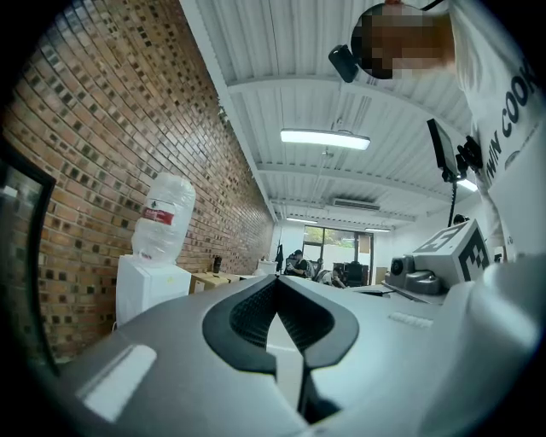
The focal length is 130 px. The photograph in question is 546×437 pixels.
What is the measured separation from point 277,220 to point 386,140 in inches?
156.25

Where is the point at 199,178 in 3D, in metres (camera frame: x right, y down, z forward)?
(-0.720, -0.347, 1.096)

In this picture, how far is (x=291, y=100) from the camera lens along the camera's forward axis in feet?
4.588

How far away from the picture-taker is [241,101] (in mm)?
1462

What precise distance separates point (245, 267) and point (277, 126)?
2.777m

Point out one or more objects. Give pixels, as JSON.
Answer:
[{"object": "dispenser", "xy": [145, 286]}]

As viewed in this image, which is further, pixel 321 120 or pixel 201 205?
pixel 321 120

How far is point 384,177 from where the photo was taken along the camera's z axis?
234.2cm

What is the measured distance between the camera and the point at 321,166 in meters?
2.397

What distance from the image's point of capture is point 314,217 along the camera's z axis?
460.7 cm

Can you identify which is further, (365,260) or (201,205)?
(365,260)

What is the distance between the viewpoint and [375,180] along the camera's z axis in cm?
235.1

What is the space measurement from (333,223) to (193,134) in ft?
15.503

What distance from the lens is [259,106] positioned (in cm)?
153.5

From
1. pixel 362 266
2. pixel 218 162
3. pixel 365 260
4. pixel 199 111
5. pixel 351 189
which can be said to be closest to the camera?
pixel 199 111

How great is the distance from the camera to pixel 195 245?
115.4 centimetres

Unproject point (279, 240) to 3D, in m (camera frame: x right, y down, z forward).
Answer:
(0.160, 0.938, 4.784)

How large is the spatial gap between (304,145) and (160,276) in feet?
8.244
